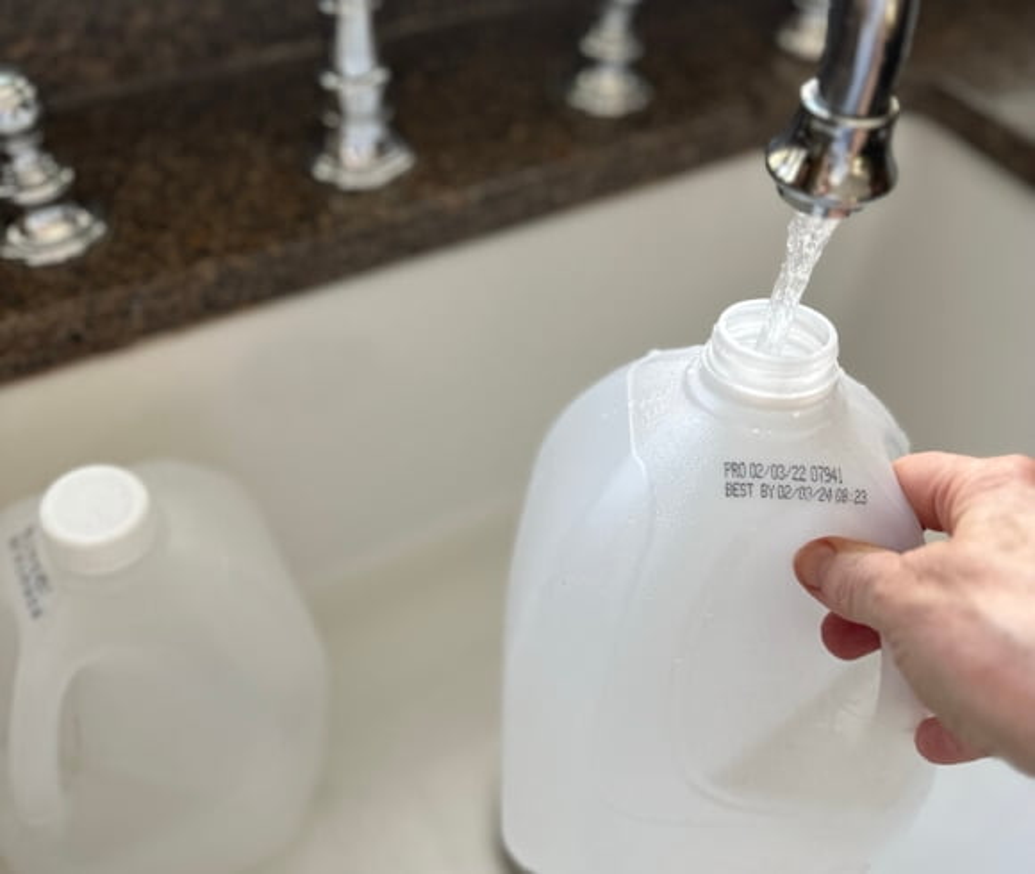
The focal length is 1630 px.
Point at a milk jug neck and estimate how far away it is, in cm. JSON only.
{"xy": [770, 368], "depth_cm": 48.6}
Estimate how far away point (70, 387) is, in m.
0.64
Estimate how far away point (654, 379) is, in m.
0.54
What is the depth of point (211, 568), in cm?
60.7
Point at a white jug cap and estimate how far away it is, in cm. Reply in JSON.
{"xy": [97, 519], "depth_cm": 56.4}
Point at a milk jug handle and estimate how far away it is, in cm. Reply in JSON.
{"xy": [38, 744], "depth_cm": 56.0}
